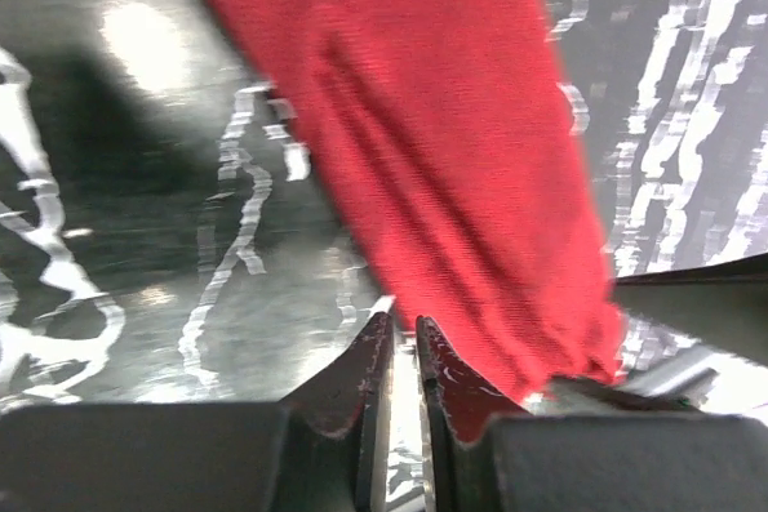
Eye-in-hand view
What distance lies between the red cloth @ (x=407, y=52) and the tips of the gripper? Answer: The red cloth is located 8.3 centimeters from the end effector's fingertips.
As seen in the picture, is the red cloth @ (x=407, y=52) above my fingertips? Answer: Yes.
